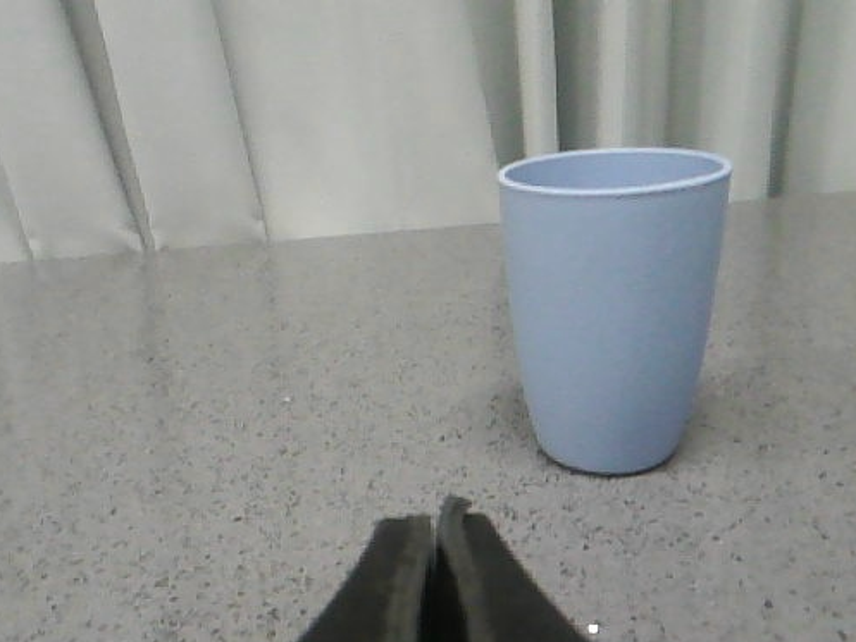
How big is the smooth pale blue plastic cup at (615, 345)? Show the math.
True size ≈ 12.2 cm
Opposite edges: (615, 150), (615, 472)
Size in pixels = 472 − 150 = 322 px
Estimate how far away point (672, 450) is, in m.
0.31
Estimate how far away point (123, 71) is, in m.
0.60
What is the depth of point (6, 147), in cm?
62.0
